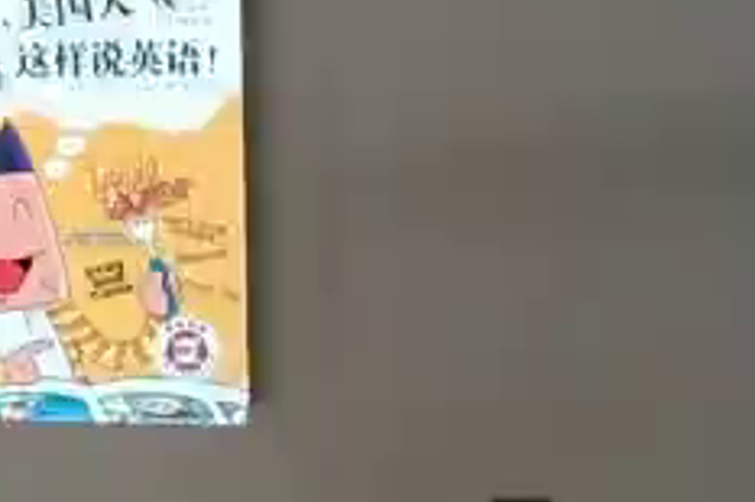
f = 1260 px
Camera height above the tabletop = 22.8 inches
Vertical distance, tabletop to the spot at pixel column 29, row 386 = 1.0 inches
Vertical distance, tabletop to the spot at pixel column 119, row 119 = 1.1 inches
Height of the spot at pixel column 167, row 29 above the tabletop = 1.1 inches
